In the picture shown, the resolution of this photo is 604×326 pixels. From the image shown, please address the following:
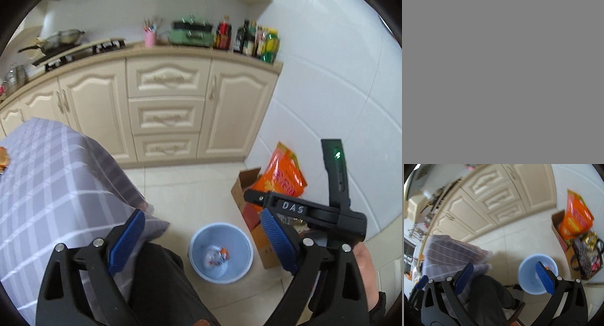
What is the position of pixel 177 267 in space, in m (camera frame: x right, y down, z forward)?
(-0.055, 0.223, 0.289)

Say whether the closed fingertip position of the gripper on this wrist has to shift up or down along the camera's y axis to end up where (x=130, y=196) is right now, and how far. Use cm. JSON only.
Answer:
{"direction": "down", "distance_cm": 3.4}

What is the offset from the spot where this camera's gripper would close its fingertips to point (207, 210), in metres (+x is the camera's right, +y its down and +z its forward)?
(0.032, 0.230, 0.784)

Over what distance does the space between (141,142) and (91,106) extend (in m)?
0.39

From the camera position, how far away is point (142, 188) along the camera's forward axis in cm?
94.8

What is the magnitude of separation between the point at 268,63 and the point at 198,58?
402mm

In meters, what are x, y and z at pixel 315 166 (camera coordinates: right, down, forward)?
(0.539, -0.003, 0.594)

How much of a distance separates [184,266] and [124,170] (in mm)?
760

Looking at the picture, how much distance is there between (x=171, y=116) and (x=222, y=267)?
2.730ft

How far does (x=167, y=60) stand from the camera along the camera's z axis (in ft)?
1.88

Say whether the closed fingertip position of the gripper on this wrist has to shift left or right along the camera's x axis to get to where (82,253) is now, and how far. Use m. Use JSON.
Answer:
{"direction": "left", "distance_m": 0.064}

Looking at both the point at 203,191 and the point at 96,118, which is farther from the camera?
the point at 203,191

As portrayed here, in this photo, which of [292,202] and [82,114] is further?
[82,114]

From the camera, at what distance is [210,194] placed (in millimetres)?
998

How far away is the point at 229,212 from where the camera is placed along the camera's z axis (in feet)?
3.04

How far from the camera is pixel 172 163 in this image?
107.8 cm

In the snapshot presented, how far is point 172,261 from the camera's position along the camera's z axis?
0.953 feet

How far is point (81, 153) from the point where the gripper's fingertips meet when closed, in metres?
0.16

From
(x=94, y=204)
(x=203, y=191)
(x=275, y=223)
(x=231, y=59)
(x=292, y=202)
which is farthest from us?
(x=203, y=191)

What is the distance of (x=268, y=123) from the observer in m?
0.90

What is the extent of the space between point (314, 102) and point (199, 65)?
575mm

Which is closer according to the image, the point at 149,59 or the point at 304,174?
the point at 149,59

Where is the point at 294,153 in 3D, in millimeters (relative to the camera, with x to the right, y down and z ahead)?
(487, -73, 710)

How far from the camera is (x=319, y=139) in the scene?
547 mm

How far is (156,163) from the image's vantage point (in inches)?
41.20

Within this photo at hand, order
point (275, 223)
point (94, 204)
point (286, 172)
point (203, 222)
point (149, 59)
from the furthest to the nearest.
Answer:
point (203, 222), point (286, 172), point (149, 59), point (94, 204), point (275, 223)

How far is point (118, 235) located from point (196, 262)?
0.69m
